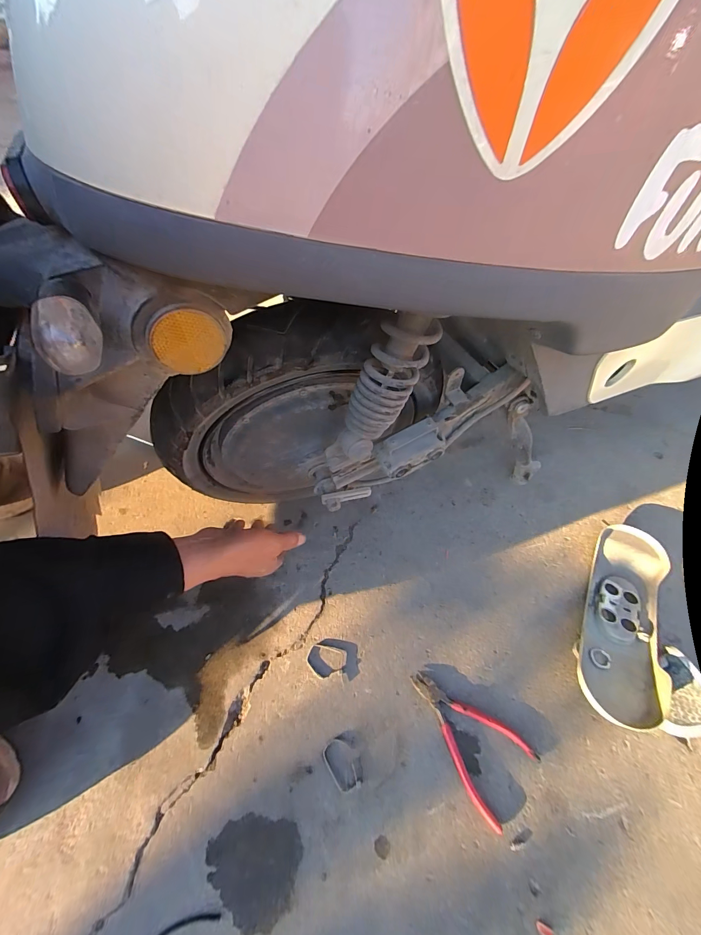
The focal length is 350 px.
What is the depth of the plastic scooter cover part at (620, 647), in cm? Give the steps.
Opposite edges: (628, 526), (617, 725)
Actual size across the line of sight: about 26.9 cm
Size in pixels = sqrt((628 - 617)^2 + (725 - 526)^2) = 199 px
Distance = focal length * actual size / size in pixels = 350 * 26.9 / 199 = 47.3 cm
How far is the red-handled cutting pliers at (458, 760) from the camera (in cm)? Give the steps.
Opposite edges: (421, 672), (502, 834)
Actual size across the line of sight: about 21.3 cm
Size in pixels = sqrt((502 - 421)^2 + (834 - 672)^2) = 181 px
Distance = focal length * actual size / size in pixels = 350 * 21.3 / 181 = 41.2 cm
